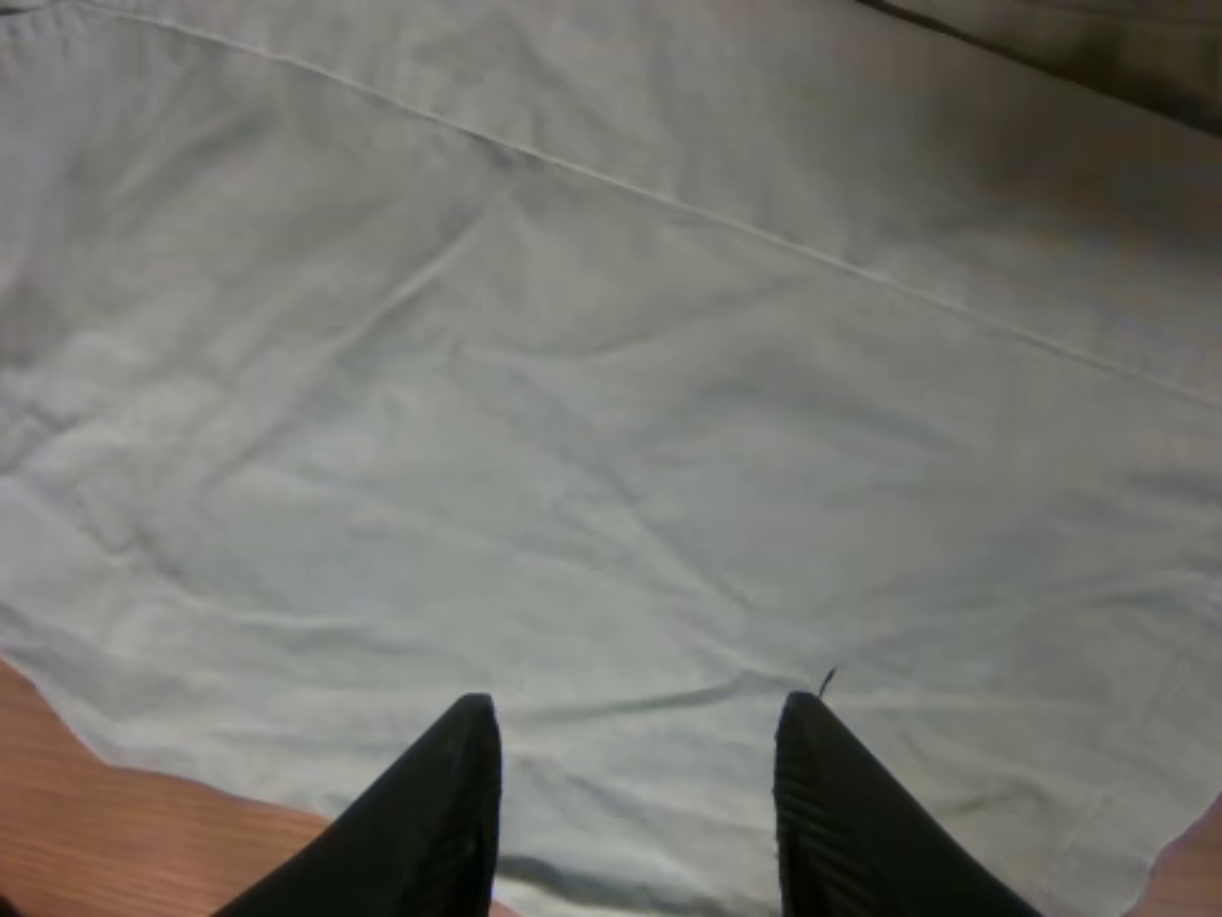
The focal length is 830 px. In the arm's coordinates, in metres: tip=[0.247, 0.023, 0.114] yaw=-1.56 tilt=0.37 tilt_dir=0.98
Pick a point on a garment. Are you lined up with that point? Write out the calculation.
Garment: at (614, 360)
Where the gripper would land: (793, 487)
Offset right in the image ≈ -0.049 m
Offset up in the image ≈ 0.031 m
Image right, in the arm's axes = (cos(yaw), sin(yaw)) = (cos(-1.56), sin(-1.56)) = (0.011, -1.000)
Image up, in the arm's axes = (-sin(yaw), cos(yaw)) = (1.000, 0.011)
Move = offset right × image right + offset up × image up = -0.049 × (0.011, -1.000) + 0.031 × (1.000, 0.011) = (0.030, 0.049) m
Target = tip + move = (0.247, 0.023) + (0.030, 0.049) = (0.277, 0.072) m
Length of the move = √(0.030² + 0.049²) = 0.057 m
Lined up (within 0.02 m)? 0.057 ≥ 0.02, so no
